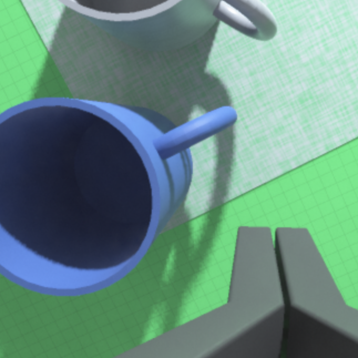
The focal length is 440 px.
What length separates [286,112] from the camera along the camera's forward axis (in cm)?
27.2

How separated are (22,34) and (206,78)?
11.7cm

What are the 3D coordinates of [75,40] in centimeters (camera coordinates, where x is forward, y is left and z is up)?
(28.5, 6.3, 8.6)

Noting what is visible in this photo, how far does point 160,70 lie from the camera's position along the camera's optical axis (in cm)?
28.0

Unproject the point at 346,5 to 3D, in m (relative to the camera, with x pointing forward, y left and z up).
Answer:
(0.259, -0.101, 0.106)

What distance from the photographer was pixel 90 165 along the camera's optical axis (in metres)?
0.290

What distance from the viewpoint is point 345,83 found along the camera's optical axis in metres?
0.265

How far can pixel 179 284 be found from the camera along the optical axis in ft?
0.978

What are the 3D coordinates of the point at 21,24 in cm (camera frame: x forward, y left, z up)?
(28.9, 9.6, 9.5)

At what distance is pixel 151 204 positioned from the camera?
0.288m

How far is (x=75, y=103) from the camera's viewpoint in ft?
0.566

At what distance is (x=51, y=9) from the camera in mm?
285

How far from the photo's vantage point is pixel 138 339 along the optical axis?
0.307m
